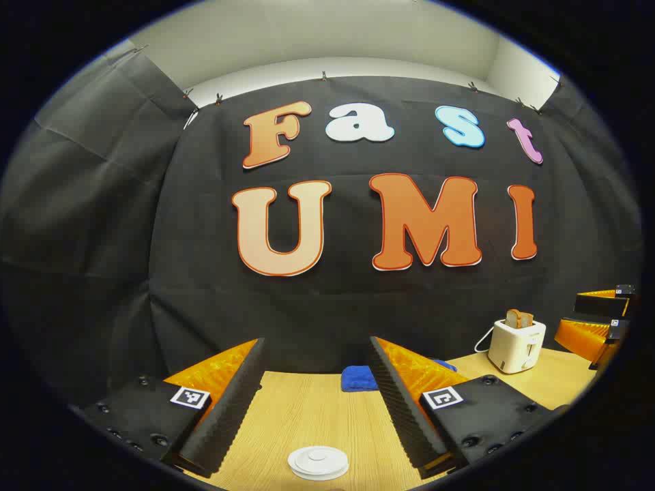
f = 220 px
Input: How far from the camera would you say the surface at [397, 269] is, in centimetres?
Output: 57.6 cm.
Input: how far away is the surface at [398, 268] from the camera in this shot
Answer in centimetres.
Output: 57.5 cm.
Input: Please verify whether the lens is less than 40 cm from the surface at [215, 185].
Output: Nope.
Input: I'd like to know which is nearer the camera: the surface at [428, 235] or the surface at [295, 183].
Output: The surface at [428, 235].
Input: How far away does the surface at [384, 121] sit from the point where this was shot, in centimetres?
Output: 63.3 cm.
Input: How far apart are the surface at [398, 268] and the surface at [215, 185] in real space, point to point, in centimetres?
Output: 67.3 cm.
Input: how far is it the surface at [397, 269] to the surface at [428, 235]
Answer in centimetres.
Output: 13.9 cm.
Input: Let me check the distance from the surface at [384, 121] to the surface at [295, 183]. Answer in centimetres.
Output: 40.8 cm.
